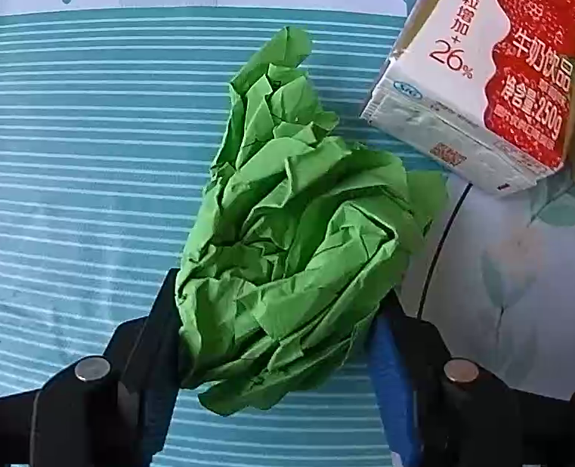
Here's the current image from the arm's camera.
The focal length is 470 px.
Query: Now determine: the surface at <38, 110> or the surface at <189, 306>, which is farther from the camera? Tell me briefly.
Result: Probably the surface at <38, 110>.
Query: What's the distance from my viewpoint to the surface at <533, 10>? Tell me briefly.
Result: It's 102 millimetres away.
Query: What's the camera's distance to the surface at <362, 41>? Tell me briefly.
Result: Close to 142 millimetres.
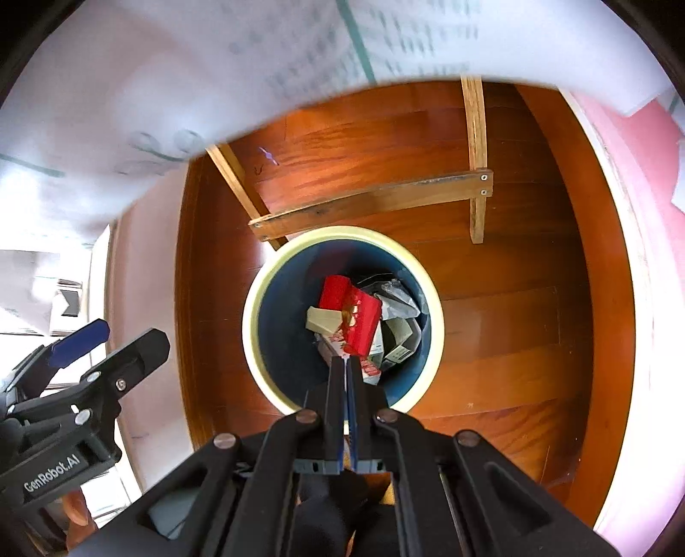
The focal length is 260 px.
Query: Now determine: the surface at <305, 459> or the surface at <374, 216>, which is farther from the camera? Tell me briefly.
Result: Probably the surface at <374, 216>.
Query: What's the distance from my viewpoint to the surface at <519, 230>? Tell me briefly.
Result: It's 437 millimetres away.
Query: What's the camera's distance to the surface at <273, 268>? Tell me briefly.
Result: Close to 309 millimetres.
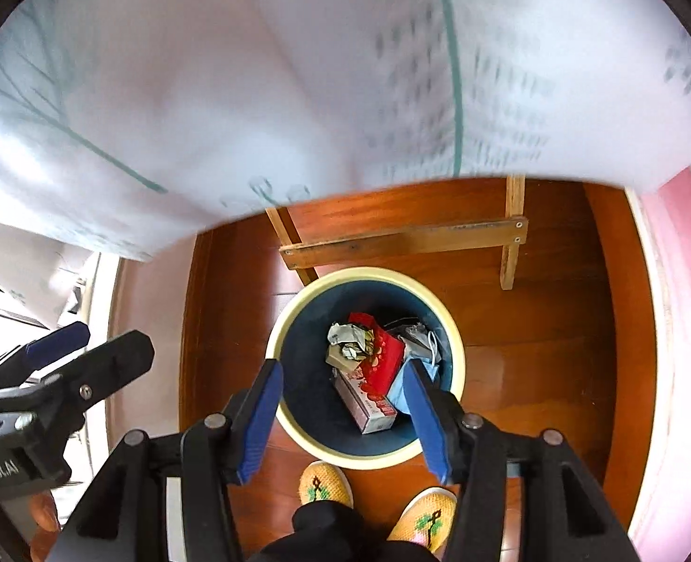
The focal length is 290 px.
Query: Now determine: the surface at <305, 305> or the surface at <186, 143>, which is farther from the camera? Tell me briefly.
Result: Probably the surface at <305, 305>.
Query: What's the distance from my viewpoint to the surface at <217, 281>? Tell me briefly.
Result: It's 722 millimetres away.
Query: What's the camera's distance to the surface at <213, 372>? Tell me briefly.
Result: Close to 657 millimetres.
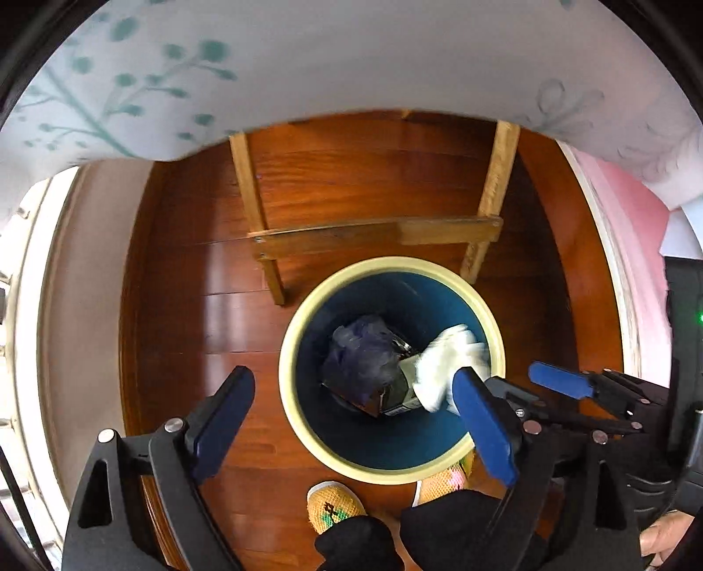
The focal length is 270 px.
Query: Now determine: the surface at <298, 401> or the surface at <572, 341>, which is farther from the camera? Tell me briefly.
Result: Probably the surface at <572, 341>.
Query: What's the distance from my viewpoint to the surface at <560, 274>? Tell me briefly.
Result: It's 564 millimetres away.
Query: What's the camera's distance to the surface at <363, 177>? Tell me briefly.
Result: Close to 593 millimetres.
